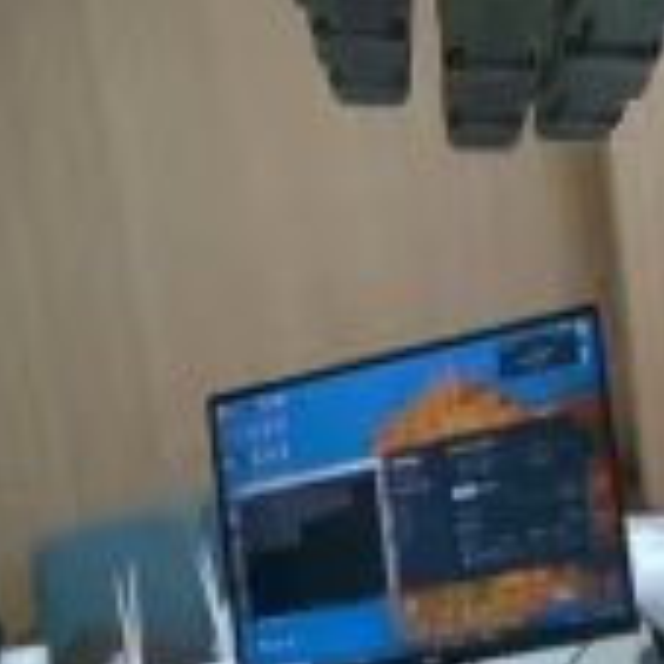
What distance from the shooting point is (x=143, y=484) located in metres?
2.854

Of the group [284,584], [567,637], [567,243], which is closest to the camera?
[567,637]

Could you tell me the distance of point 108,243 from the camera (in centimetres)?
288.2

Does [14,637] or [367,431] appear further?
[14,637]

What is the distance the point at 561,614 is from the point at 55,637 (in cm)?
214.6

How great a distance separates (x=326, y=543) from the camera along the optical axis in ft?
3.615

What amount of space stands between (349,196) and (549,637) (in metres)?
1.948

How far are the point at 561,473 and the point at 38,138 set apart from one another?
233.7 centimetres

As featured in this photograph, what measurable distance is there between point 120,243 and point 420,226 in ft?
3.300

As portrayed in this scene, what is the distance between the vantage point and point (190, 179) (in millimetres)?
2865

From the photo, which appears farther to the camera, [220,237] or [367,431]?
[220,237]

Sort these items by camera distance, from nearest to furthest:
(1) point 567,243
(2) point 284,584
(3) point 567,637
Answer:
(3) point 567,637 → (2) point 284,584 → (1) point 567,243

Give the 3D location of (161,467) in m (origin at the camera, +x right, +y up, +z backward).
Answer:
(-0.573, -0.354, -2.852)

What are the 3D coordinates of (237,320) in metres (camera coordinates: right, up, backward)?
(-0.310, 0.024, -2.849)

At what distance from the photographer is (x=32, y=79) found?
9.500 feet

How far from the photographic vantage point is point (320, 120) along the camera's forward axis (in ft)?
9.303

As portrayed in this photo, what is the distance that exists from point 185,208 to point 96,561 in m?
0.927

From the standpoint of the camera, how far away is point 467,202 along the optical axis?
9.179 feet

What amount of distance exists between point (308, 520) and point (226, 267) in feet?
5.922

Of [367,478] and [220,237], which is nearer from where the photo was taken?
[367,478]

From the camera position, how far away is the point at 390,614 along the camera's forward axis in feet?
3.498

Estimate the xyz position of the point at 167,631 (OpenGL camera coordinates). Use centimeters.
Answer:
(-53.3, -74.0, -267.6)

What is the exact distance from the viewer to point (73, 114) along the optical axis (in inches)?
113.73
